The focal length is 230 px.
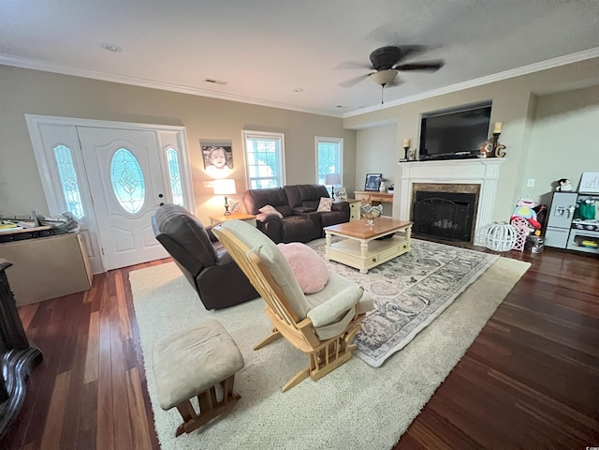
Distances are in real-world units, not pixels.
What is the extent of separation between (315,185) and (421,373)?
14.1 ft

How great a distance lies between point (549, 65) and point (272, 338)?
4817 millimetres

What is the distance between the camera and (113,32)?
2184 millimetres

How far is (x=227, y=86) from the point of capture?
371 centimetres

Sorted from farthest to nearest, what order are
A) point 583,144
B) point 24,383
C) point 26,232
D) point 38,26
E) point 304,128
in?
point 304,128, point 583,144, point 26,232, point 38,26, point 24,383

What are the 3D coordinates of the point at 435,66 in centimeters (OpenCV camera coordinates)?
(155, -181, 264)

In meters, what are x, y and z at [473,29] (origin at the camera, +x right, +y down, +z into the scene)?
(1.72, -1.93, 2.29)

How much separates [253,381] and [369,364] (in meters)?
0.79

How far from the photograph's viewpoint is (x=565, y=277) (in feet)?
8.83

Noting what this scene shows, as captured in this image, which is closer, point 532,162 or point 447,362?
point 447,362

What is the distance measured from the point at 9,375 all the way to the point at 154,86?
11.9ft

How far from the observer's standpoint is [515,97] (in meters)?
3.43

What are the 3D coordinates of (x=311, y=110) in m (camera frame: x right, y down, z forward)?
(0.27, -2.61, 5.26)

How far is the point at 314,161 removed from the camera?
5.59 metres

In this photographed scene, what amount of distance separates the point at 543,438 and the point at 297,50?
358 cm

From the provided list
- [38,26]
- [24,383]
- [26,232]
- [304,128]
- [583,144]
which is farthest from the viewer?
[304,128]

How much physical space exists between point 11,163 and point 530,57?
21.4ft

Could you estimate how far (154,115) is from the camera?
11.5 feet

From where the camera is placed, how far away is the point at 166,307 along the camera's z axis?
94.1 inches

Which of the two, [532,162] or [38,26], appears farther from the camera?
[532,162]

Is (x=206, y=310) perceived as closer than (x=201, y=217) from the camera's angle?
Yes

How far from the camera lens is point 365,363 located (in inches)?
63.1

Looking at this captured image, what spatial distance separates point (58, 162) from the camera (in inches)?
118
